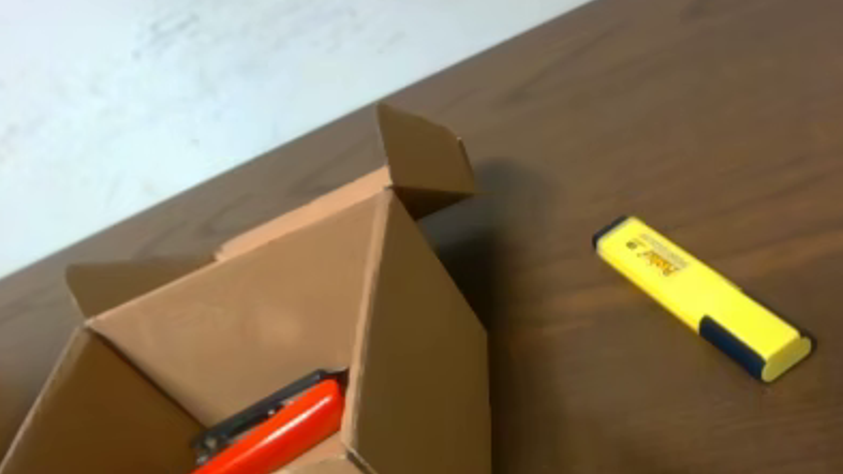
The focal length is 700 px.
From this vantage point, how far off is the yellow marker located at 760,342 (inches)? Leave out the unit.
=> 9.8
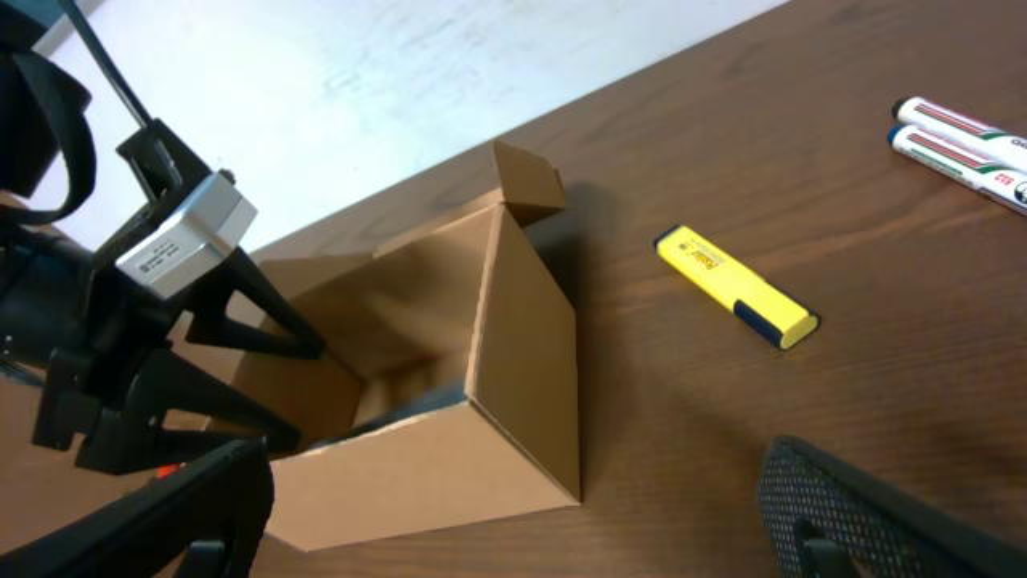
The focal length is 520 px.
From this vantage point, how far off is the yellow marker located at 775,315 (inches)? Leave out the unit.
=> 9.9
